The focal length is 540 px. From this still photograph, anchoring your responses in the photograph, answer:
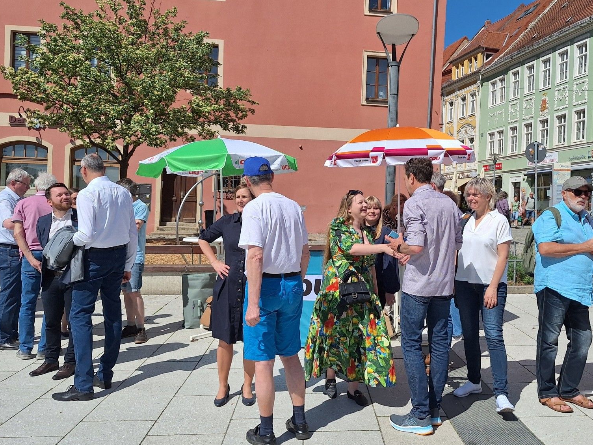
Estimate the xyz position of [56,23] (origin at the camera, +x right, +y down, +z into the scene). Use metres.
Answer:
(-8.24, -6.83, 18.63)

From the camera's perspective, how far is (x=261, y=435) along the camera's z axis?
3510mm

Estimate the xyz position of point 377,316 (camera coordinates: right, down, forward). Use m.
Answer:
(0.64, 0.74, 4.24)

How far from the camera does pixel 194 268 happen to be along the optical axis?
896 cm

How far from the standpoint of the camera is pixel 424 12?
20240mm

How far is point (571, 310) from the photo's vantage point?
405 cm

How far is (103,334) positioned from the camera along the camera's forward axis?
6720 mm

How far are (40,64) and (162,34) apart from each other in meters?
3.20

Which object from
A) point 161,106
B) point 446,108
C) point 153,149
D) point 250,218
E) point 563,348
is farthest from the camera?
point 446,108

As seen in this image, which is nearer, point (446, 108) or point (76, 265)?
point (76, 265)

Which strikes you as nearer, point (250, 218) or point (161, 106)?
point (250, 218)

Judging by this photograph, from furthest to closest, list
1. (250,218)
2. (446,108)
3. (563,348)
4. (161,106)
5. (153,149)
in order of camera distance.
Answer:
1. (446,108)
2. (153,149)
3. (161,106)
4. (563,348)
5. (250,218)

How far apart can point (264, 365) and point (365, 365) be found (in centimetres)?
105

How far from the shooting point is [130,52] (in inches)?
522

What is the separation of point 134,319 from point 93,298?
218 cm

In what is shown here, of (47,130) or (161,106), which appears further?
(47,130)

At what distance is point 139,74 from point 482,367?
38.5 feet

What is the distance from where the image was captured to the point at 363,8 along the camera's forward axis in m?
20.0

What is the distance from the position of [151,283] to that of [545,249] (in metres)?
6.79

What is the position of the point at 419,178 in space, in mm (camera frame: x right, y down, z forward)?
(871, -310, 3796)

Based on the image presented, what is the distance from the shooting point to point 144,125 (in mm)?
13299

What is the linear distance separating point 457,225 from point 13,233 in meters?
4.53

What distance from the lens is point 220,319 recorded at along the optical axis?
4131 mm
